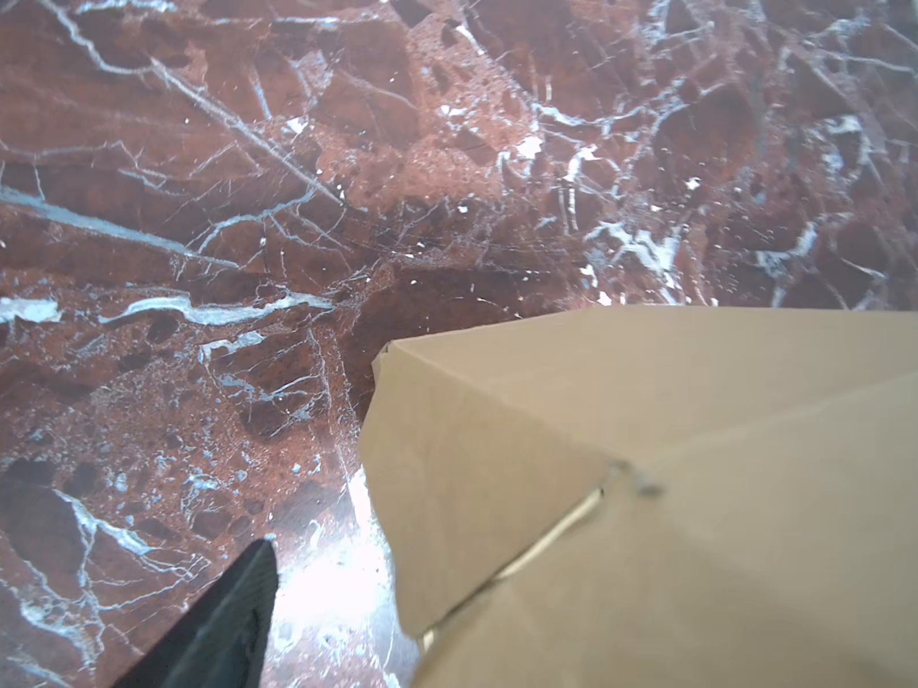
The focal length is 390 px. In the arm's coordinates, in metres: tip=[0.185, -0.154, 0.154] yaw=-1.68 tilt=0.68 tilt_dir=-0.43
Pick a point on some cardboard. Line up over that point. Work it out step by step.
Cardboard: pixel (613, 617)
Spot straight below the gripper: (350, 476)
Gap right in the image ≈ 0.027 m
Gap up in the image ≈ 0.001 m
Image right, in the arm's axes = (cos(yaw), sin(yaw)) = (cos(-1.68), sin(-1.68)) = (-0.109, -0.994)
Image up, in the arm's axes = (-sin(yaw), cos(yaw)) = (0.994, -0.109)
Move = gap right · image right + gap up · image up = 0.027 · (-0.109, -0.994) + 0.001 · (0.994, -0.109) = (-0.002, -0.027) m
Target = tip + move = (0.185, -0.154) + (-0.002, -0.027) = (0.183, -0.181) m
Distance to move = √((-0.002)² + (-0.027)²) = 0.027 m
Lined up to begin with (within 0.02 m)? 0.027 ≥ 0.02, so no
